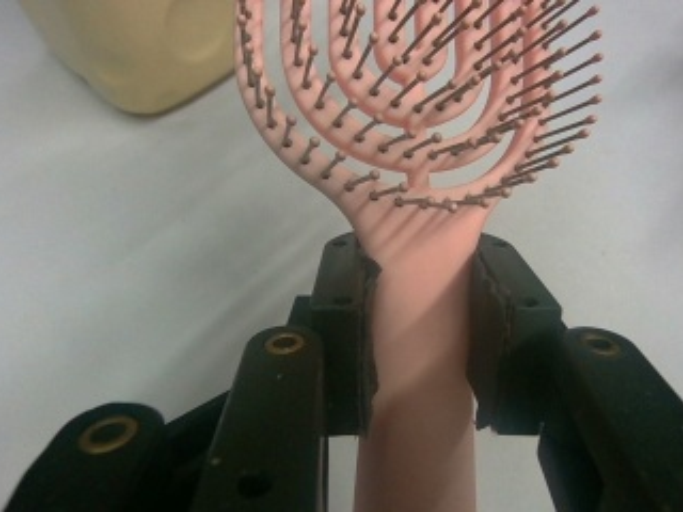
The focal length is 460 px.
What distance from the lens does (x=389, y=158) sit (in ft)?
0.28

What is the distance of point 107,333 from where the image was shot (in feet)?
0.59

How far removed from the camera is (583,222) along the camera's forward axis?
216 mm

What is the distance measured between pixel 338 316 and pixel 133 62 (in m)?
0.16

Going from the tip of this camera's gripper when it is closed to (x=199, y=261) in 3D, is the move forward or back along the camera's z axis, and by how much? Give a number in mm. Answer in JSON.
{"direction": "forward", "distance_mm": 81}

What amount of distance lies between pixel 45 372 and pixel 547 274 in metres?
0.20

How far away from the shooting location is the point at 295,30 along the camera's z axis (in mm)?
79

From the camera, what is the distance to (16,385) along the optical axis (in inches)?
6.68

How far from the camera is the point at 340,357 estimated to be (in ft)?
0.25

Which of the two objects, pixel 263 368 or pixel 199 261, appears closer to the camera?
pixel 263 368

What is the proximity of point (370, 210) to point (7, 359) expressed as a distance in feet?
0.52

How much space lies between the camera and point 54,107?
0.22 meters

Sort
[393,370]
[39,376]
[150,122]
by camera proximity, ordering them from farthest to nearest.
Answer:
1. [150,122]
2. [39,376]
3. [393,370]

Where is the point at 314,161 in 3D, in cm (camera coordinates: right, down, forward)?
(-0.5, -1.8, 8.6)

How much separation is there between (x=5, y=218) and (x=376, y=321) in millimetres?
179

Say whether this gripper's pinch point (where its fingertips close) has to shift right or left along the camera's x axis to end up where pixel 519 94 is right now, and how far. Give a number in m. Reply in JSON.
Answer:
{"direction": "right", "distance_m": 0.018}

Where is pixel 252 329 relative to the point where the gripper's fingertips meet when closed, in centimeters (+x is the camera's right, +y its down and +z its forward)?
(-5.1, 2.1, 7.1)

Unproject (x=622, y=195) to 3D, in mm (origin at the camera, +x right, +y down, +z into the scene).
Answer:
(142, -31, 225)

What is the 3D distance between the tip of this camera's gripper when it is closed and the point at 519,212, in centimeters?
12.7

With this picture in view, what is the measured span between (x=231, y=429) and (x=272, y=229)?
151 mm

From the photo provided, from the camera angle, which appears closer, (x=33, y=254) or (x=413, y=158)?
(x=413, y=158)

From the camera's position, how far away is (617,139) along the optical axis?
239mm

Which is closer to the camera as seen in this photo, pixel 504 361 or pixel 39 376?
pixel 504 361

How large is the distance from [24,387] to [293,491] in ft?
0.54

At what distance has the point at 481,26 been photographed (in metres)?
0.08

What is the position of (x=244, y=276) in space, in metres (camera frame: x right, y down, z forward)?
(-0.039, 0.008, 0.192)

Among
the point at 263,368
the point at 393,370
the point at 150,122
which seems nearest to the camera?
the point at 263,368
